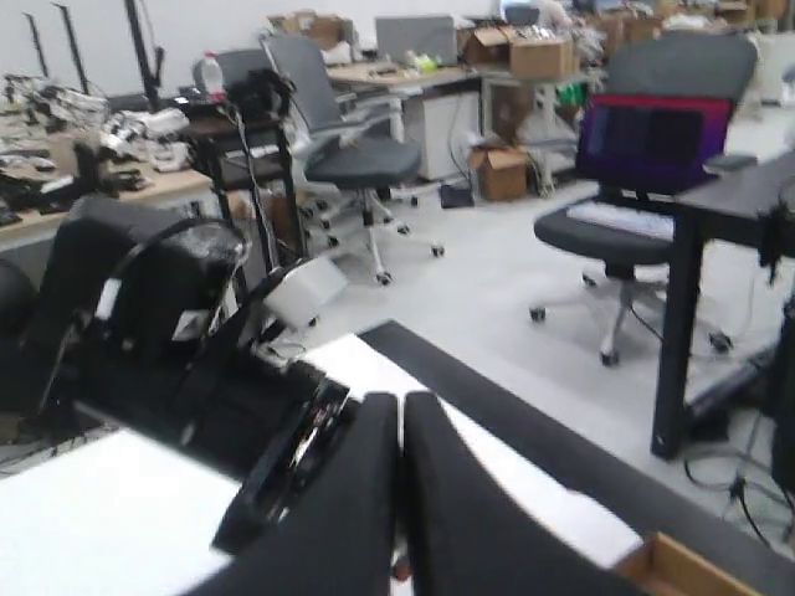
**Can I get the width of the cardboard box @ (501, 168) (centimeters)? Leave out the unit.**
26

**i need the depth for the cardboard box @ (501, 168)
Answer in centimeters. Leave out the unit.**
321

